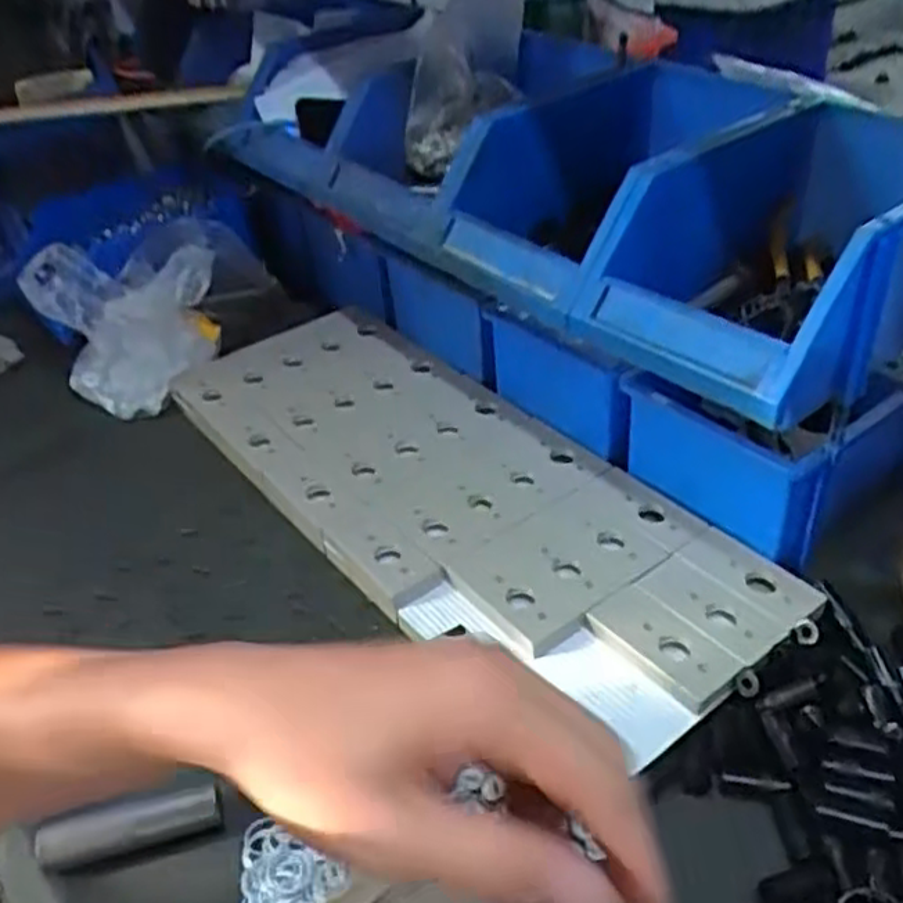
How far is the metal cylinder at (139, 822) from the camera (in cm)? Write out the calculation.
Edge pixels: (34, 852), (220, 800)
Actual size ≈ 10.4 cm
Apparent size = sqrt((220 - 34)^2 + (852 - 800)^2) = 193 px
Focal length ≈ 880 px
Distance = focal length * actual size / apparent size = 880 * 10.4 / 193 = 47.4 cm
